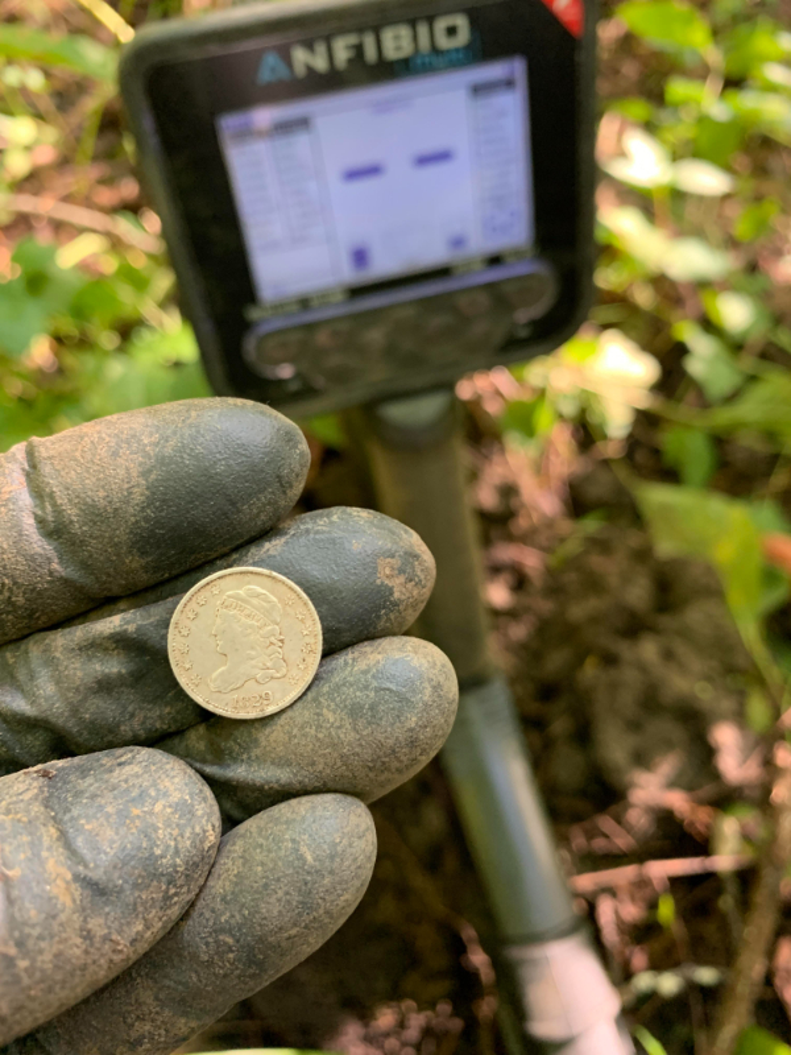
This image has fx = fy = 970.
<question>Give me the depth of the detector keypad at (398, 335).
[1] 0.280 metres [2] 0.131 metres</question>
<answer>[1]</answer>
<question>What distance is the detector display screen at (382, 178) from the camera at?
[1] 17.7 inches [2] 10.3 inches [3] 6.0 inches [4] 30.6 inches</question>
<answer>[2]</answer>
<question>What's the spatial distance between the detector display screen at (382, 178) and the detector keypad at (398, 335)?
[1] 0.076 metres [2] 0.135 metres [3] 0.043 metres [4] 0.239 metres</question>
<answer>[3]</answer>
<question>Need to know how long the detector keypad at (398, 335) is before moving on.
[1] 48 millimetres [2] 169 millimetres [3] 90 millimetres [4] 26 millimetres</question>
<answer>[3]</answer>
